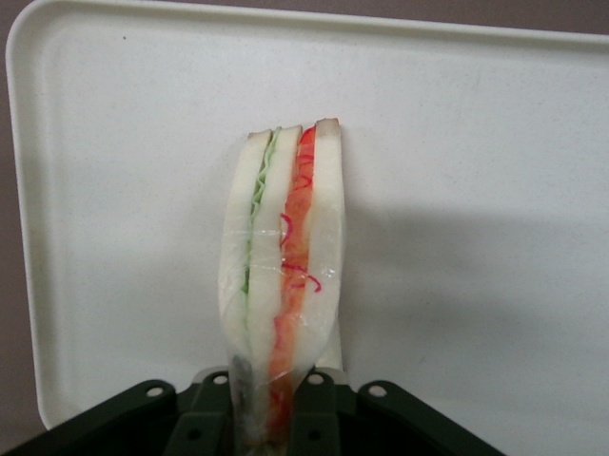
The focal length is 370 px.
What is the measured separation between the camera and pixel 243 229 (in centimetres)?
13.7

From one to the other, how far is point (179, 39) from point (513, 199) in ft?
0.61

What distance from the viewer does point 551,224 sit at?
0.611 feet

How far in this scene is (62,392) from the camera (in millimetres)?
236

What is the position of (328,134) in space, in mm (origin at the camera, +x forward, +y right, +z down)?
(167, 10, -45)

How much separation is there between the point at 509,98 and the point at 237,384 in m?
0.17

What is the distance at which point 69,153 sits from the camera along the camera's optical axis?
0.20m

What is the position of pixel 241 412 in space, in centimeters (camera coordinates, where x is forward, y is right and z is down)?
(11.1, -2.0, 5.4)

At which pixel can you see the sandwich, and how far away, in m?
(283,256), 0.128 m

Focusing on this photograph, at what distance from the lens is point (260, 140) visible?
169mm

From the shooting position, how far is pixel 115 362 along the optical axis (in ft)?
0.75

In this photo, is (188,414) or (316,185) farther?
(316,185)

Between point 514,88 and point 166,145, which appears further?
point 166,145

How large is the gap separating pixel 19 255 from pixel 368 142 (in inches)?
8.48

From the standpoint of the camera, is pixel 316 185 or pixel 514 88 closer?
pixel 316 185

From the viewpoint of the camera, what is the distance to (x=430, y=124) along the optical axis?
18.1cm

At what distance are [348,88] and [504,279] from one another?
0.13 m

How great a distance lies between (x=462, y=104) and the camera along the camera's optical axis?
17.7 centimetres
